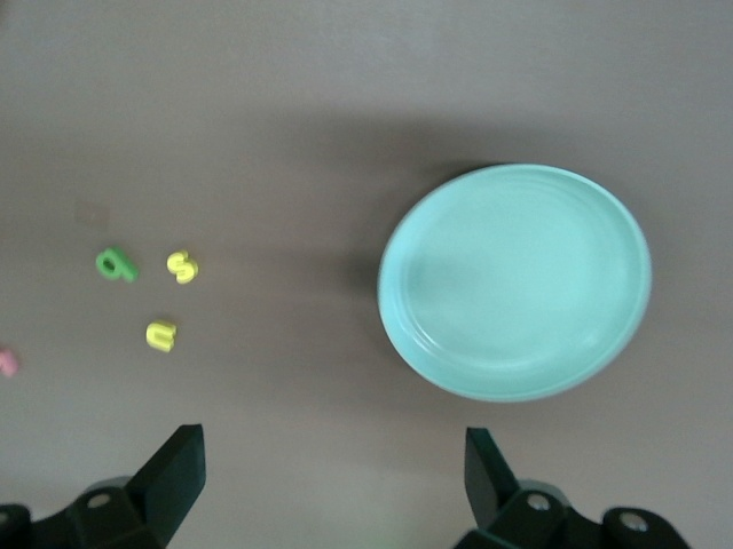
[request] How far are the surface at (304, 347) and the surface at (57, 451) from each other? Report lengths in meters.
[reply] 0.335 m
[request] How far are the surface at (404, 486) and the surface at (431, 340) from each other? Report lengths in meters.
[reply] 0.188 m
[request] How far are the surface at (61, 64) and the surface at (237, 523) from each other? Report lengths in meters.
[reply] 0.494 m
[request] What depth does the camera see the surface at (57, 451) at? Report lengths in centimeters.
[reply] 49.7 cm
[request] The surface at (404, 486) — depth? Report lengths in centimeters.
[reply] 46.5 cm
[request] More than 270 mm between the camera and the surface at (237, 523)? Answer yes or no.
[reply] Yes
